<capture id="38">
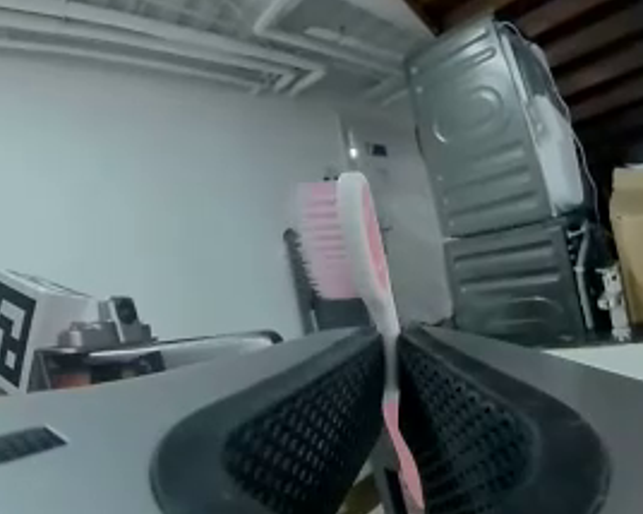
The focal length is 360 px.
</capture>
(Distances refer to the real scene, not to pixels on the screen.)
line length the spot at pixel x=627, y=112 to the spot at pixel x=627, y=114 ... 0.02 metres
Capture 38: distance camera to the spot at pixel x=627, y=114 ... 1.88 metres
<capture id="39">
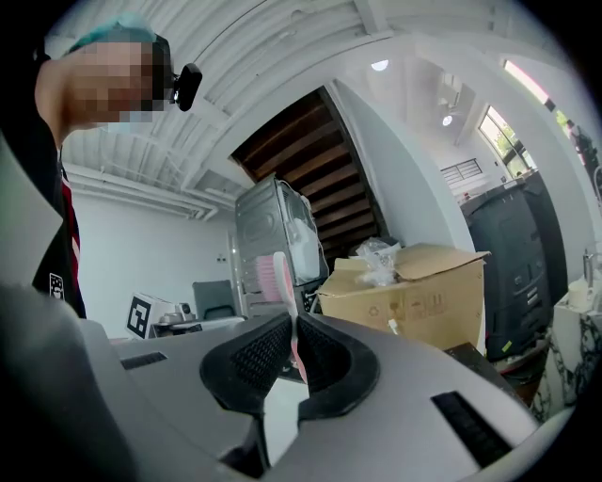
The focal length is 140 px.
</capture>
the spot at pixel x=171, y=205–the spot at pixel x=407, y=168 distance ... 2.88 metres
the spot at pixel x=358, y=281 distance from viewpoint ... 0.49 metres
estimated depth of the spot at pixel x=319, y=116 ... 1.22 metres
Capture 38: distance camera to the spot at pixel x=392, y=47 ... 2.43 metres
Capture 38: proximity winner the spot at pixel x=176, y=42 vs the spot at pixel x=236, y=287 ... the spot at pixel x=176, y=42
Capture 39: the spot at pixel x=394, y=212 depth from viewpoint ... 1.35 metres
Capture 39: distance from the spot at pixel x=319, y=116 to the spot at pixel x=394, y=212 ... 1.30 metres
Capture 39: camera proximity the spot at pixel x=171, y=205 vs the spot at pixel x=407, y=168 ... the spot at pixel x=407, y=168
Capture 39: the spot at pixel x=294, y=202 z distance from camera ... 1.14 metres
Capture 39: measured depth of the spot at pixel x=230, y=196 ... 2.03 metres
